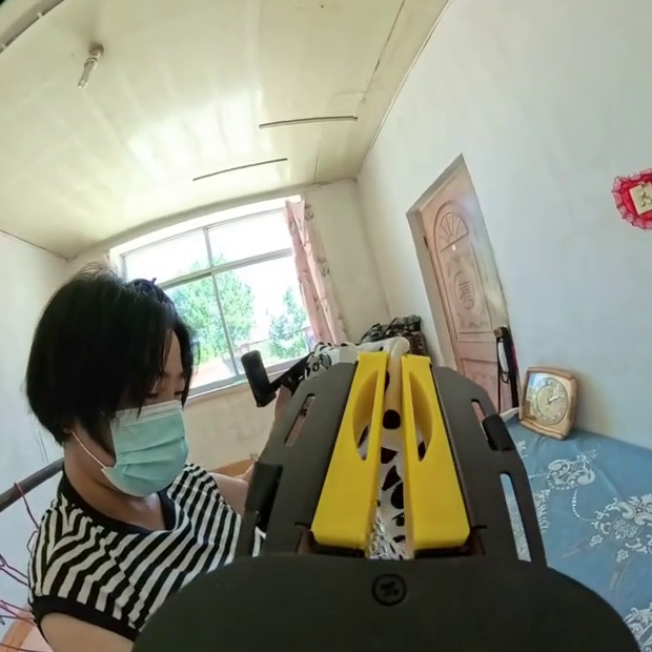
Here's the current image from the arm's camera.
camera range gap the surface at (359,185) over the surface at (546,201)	272.9 centimeters
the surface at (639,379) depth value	78.0 centimeters
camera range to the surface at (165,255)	404.8 centimeters
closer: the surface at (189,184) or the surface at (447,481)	the surface at (447,481)
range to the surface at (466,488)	5.9 centimeters
